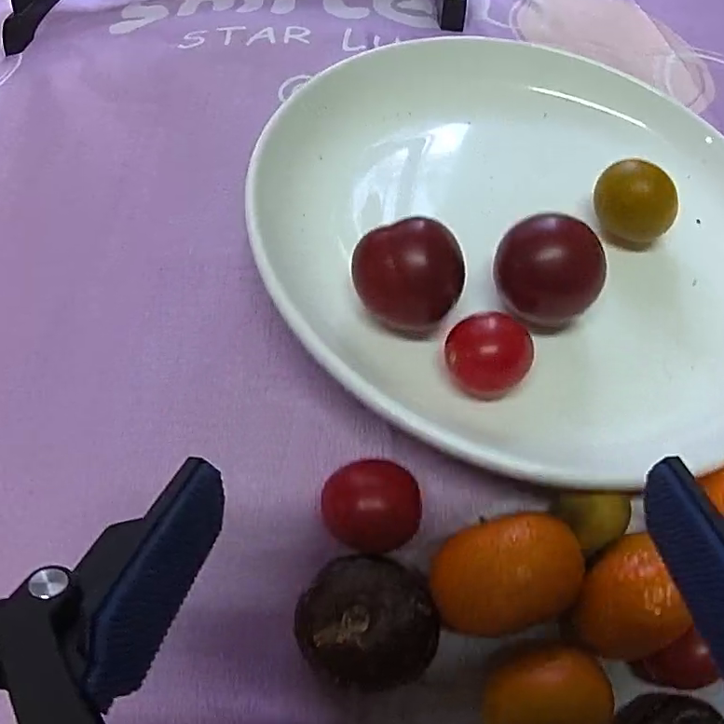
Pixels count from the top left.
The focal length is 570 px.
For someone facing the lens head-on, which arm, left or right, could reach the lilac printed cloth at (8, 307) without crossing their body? right
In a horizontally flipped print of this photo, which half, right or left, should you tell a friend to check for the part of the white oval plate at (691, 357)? left
